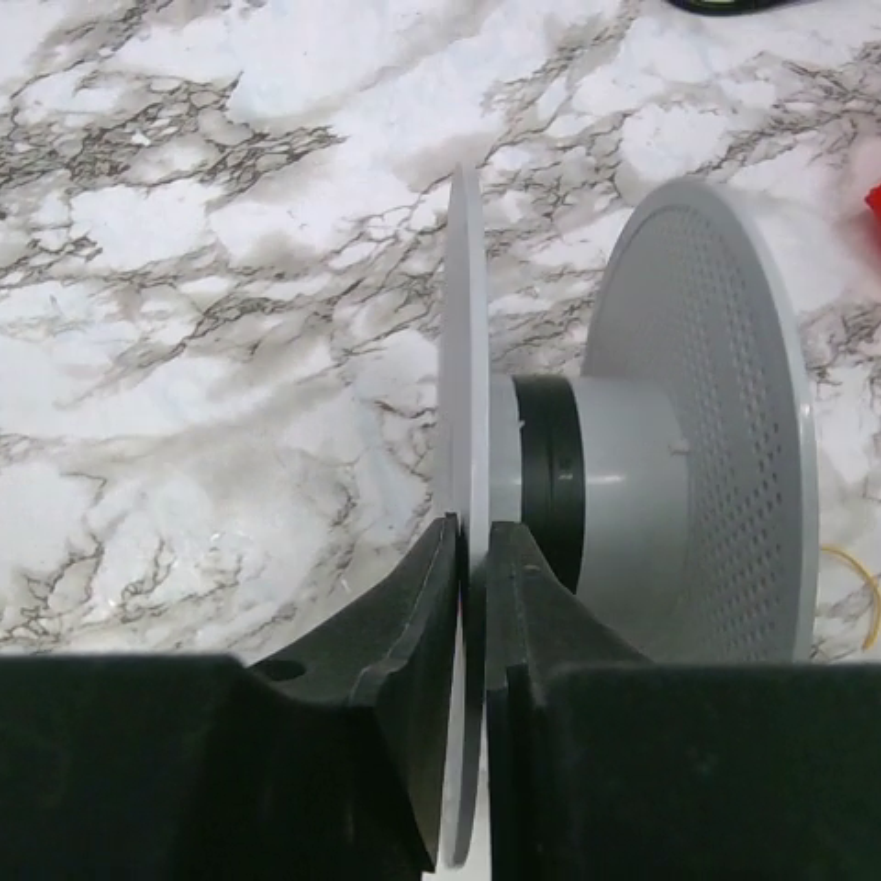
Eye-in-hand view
Input: Which way should I slide the crop box to centre the reel @ 656,472, left or right?
Output: right
Input: Of the gripper's right or left sides in the wrist camera view, which one lacks the reel @ 656,472?
Output: left
